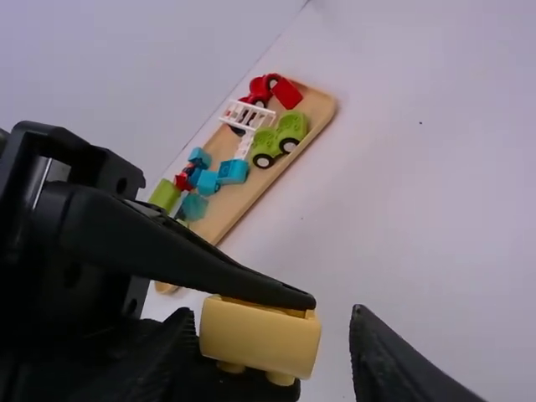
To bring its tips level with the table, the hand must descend 0.17 m.
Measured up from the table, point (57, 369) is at 0.21 m.
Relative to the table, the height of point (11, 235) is 0.23 m.
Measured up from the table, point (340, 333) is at 0.00 m.
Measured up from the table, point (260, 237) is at 0.00 m.
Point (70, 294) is 0.21 m above the table.
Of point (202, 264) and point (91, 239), point (202, 264) is lower.
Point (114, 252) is 0.21 m above the table.
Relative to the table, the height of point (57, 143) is 0.24 m.
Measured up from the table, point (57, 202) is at 0.23 m.
